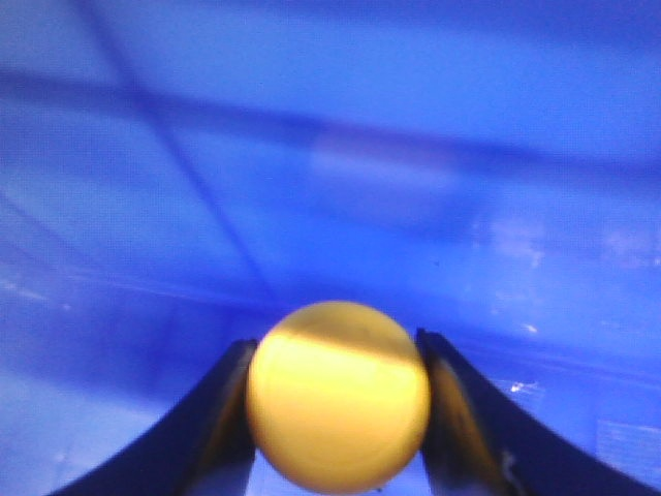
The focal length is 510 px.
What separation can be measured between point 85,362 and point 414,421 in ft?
0.442

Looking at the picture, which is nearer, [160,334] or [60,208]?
[60,208]

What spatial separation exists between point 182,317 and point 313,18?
0.153 meters

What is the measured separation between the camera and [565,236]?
9.2 centimetres

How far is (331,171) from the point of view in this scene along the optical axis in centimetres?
8.8

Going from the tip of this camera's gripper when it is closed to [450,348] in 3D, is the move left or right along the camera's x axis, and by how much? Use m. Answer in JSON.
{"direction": "right", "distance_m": 0.022}

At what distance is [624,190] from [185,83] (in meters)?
0.066

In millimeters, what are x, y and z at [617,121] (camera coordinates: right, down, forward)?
(35, -14, 62)

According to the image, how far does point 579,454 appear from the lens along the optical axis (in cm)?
6.9

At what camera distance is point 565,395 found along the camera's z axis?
6.81 inches

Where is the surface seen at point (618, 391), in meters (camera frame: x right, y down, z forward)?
(0.098, 0.052, 0.172)

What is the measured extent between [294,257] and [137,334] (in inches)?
3.48

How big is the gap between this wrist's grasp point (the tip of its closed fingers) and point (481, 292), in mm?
42

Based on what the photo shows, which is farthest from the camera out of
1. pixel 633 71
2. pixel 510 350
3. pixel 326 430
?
pixel 510 350

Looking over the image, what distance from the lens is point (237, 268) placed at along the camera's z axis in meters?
0.154

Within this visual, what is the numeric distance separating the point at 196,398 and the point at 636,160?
0.076 m

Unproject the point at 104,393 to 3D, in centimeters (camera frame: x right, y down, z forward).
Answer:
(-7.9, 5.6, 18.3)

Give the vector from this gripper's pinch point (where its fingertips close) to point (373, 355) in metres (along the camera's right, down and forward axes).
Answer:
(0.007, -0.006, -0.008)

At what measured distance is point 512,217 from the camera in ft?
0.294

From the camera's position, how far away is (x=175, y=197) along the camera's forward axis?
0.113 metres

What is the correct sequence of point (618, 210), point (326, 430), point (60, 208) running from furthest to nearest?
1. point (60, 208)
2. point (326, 430)
3. point (618, 210)

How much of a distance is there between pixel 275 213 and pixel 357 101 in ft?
0.148

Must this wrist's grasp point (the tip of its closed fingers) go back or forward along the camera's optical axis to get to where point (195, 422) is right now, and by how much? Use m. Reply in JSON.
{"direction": "back", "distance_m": 0.036}

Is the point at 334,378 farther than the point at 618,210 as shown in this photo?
Yes

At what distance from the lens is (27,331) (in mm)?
192

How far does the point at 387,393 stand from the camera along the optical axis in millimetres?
105

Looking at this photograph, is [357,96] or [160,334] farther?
[160,334]
